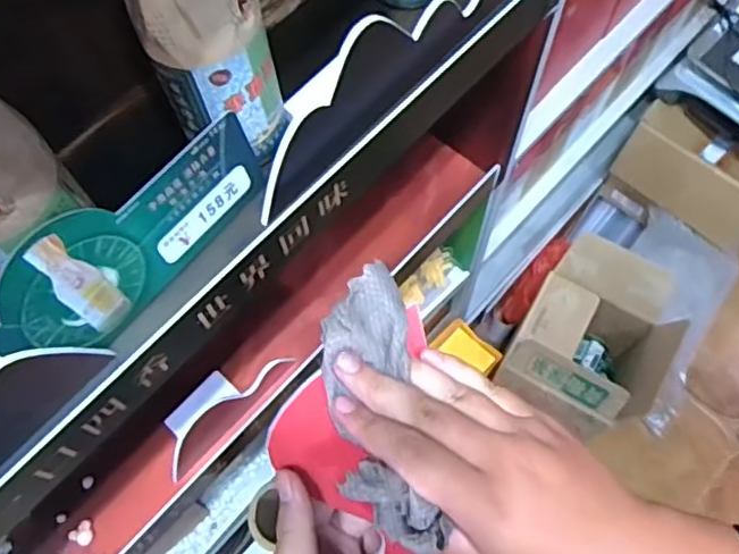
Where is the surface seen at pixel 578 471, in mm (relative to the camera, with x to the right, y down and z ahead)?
(103, 96, 333)

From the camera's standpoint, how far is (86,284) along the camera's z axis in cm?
40.0

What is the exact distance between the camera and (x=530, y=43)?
0.65 m

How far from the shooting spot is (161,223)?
424 mm

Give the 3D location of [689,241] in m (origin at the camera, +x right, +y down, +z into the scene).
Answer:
(0.724, -0.081, 1.529)

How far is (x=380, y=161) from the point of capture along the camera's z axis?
846 millimetres

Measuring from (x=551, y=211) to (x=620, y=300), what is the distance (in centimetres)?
34.4

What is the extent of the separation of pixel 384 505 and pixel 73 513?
1.766 feet

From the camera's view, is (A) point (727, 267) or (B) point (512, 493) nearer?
(B) point (512, 493)

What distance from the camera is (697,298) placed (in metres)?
1.54

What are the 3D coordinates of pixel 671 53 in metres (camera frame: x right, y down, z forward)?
(0.599, -0.443, 1.341)

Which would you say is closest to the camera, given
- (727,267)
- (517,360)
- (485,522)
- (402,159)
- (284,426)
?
(485,522)

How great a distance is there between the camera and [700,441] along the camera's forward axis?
1.48 metres

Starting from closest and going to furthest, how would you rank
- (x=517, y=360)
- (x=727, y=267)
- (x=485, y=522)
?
(x=485, y=522) < (x=517, y=360) < (x=727, y=267)

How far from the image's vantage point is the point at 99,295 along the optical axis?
0.42 metres

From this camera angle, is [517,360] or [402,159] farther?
[517,360]

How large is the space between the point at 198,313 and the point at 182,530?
2.300 ft

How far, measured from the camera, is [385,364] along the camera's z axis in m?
0.35

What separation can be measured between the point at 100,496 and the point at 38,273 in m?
0.45

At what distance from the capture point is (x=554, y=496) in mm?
321

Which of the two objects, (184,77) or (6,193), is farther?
(184,77)

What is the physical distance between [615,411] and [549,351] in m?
0.14

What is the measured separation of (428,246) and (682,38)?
879mm
